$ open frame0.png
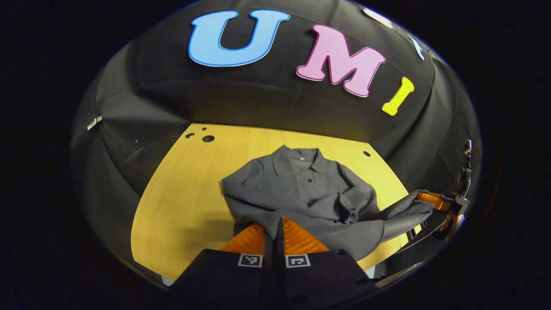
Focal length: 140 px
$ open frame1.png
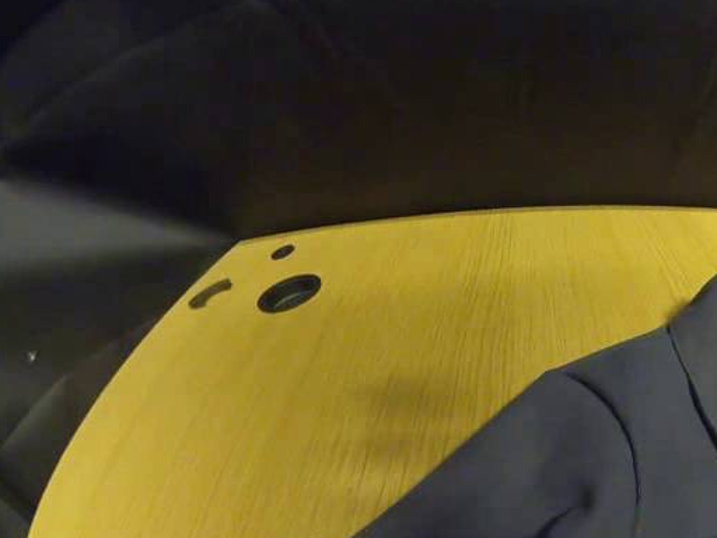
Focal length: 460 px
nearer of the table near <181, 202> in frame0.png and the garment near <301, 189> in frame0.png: The table
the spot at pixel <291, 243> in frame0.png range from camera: 3.2 in
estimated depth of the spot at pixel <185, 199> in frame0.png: 12.3 in
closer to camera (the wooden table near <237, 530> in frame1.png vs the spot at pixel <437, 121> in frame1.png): The wooden table near <237, 530> in frame1.png
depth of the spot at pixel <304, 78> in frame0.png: 15.1 in
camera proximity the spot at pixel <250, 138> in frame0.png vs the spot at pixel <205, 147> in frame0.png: The spot at pixel <205, 147> in frame0.png
